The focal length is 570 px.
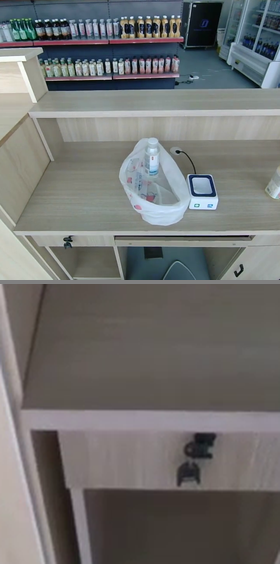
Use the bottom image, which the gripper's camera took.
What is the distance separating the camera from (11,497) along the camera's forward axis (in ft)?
2.079

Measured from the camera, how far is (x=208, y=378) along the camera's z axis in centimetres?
56.5

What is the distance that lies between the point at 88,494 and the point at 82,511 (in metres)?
0.023

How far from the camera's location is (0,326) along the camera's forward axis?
1.571 ft

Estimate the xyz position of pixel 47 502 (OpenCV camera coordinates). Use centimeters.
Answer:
(-11.3, 9.8, 68.4)

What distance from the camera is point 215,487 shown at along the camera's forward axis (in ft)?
2.115

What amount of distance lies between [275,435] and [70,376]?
0.217m

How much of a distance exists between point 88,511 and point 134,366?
238 mm

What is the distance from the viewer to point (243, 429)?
547 mm

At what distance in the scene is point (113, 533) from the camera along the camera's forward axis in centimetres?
110.7

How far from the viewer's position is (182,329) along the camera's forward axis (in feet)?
2.003

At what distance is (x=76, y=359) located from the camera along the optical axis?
1.897 feet

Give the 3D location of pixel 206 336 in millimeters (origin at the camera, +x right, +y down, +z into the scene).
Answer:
(71, -92, 605)

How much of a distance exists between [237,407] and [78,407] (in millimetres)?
151

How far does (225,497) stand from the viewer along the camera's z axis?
3.807 feet

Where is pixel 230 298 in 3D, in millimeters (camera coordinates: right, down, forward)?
(103, -141, 647)
